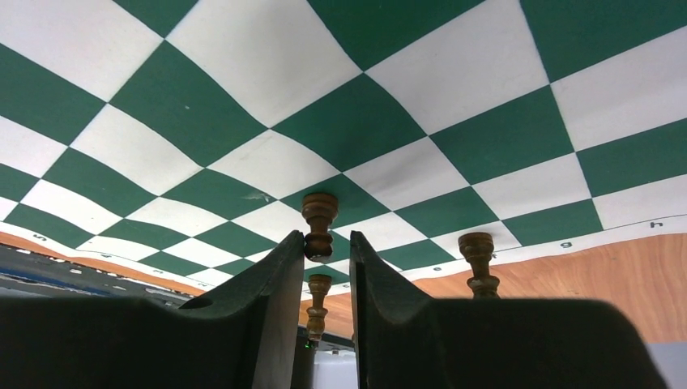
Query: Estimate the distance between the fingertips and the dark brown pawn at pixel (x=318, y=213). Answer in centimeters. No need to be exact. Spell it out.
Result: one centimetre
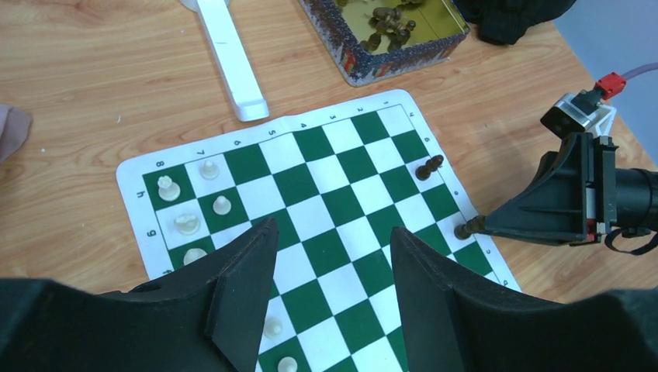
Query: Estimate the distance between the fingertips and the gold tin at pixel (x=389, y=32). Answer in centimeters. No need to be exact. Spell it out.
Result: thirty-eight centimetres
